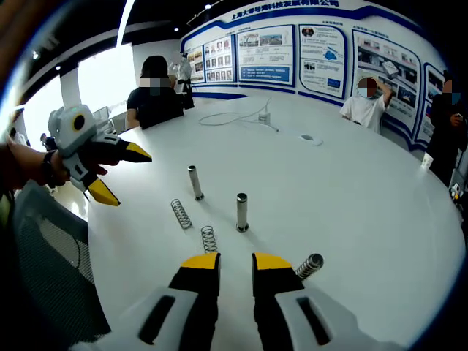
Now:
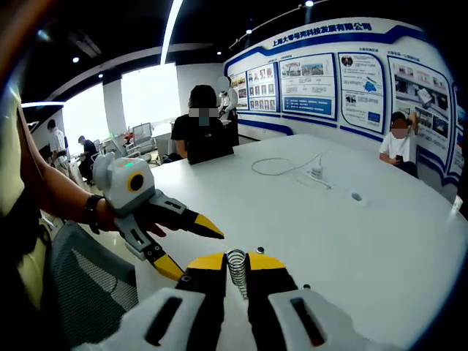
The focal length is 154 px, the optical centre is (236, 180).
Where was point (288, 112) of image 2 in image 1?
[245, 81]
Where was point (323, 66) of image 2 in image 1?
[282, 37]
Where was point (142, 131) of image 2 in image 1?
[100, 117]
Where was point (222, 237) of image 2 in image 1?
[151, 159]
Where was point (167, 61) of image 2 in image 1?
[123, 43]
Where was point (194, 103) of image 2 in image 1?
[145, 73]
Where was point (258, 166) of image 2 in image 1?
[206, 120]
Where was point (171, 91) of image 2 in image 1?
[127, 71]
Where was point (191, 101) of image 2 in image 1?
[143, 71]
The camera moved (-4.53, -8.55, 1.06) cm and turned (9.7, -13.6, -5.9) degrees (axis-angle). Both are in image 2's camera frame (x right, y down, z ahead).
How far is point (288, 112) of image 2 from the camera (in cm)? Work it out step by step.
In image 1: (245, 81)
Lens distortion: too large to triangulate
Depth ≈ 261.0 cm
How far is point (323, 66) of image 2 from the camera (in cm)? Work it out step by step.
In image 1: (282, 37)
Lens distortion: too large to triangulate
Depth ≈ 154.1 cm
